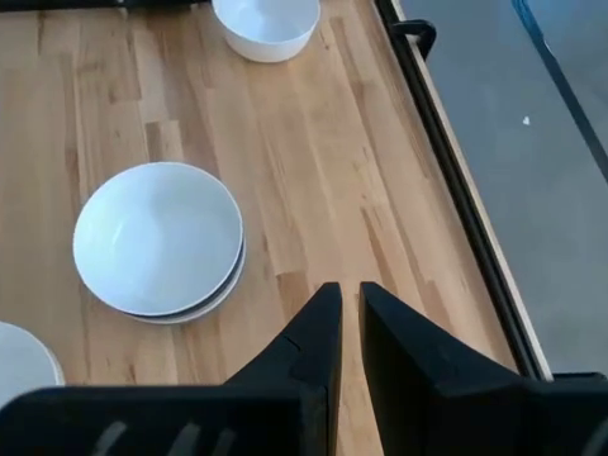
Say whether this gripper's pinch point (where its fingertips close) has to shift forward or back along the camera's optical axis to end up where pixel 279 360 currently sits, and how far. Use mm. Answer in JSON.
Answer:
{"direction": "back", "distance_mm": 44}

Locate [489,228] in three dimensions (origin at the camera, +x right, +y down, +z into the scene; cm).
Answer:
(26.6, 0.1, 58.1)

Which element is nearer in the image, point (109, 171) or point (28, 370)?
point (28, 370)

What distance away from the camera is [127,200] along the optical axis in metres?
0.441

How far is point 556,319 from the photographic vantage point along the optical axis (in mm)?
1488

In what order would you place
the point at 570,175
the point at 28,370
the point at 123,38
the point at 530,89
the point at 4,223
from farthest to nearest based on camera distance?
the point at 530,89
the point at 570,175
the point at 123,38
the point at 4,223
the point at 28,370

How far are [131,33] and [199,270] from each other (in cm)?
41.4

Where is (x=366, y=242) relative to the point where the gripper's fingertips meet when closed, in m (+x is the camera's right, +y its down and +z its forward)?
(0.072, 0.001, 0.453)

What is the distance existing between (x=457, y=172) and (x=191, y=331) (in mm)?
432

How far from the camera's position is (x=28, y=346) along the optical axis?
421 mm

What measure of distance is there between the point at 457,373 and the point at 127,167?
1.865 feet

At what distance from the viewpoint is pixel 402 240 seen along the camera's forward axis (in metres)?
0.570

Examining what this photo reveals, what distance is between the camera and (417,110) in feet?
2.161

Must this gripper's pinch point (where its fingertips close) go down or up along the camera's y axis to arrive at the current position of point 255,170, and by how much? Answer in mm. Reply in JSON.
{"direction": "up", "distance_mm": 100}

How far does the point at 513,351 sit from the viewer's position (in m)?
0.529

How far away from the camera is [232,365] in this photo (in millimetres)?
482

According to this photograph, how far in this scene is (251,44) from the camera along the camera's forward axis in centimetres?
61.4

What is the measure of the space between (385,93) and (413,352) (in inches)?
25.75

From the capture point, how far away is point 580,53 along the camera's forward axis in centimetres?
208.7

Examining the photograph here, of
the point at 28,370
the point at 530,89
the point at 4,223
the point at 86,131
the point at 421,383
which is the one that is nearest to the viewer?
the point at 421,383

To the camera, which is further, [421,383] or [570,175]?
[570,175]

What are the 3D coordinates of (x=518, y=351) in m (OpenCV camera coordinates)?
(0.279, 0.160, 0.523)

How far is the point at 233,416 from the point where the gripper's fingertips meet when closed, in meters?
0.076

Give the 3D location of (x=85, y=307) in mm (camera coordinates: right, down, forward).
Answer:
(-255, 92, 484)

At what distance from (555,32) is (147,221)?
8.103 feet

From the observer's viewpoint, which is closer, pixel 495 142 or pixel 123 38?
pixel 123 38

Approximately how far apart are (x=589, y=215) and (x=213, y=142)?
1735 mm
